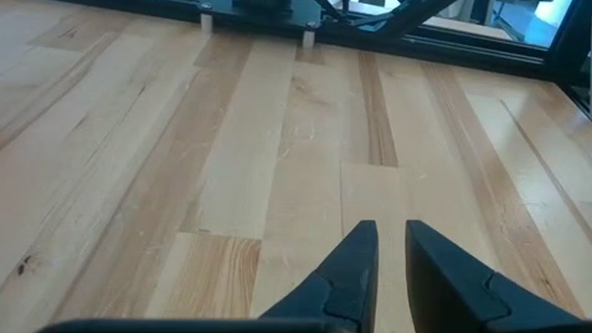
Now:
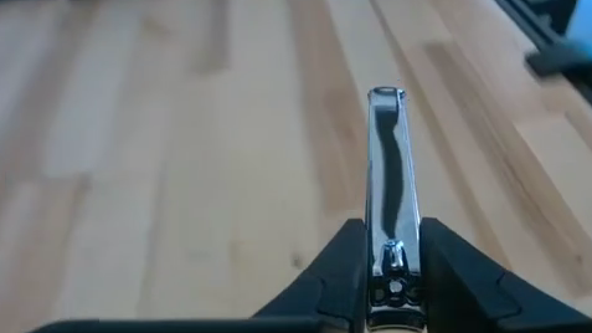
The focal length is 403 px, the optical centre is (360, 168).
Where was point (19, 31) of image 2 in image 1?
[164, 50]
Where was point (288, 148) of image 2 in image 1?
hidden
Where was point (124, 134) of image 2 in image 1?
[288, 203]
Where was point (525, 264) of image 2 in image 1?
out of view
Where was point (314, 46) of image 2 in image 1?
[480, 168]
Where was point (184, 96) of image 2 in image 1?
[350, 179]
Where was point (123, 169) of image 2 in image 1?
[291, 247]
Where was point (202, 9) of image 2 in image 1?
[355, 90]
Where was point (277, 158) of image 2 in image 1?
hidden
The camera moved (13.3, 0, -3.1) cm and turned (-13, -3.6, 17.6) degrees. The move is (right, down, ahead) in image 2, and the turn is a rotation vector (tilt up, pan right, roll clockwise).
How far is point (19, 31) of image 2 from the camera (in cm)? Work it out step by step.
Same point in image 1: (164, 50)
Lens distortion: small
With the camera's turn undone = (164, 50) rotated by (13, 3.6, -17.6) degrees = (139, 16)
Parallax in x = 139 − 19 = 120 px
Pixels from centre = 139 − 360 = -221 px
Depth = (focal length × move right − pixels from centre × move ahead) / parallax = (403 × 13.3 − (-221) × (-3.1)) / 120 = (5359.9 − 685.1) / 120 = 4674.8 / 120 = 39.0 cm
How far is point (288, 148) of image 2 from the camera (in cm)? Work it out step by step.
Same point in image 1: hidden, so can't triangulate
Depth by eye ≈ 25.2 cm
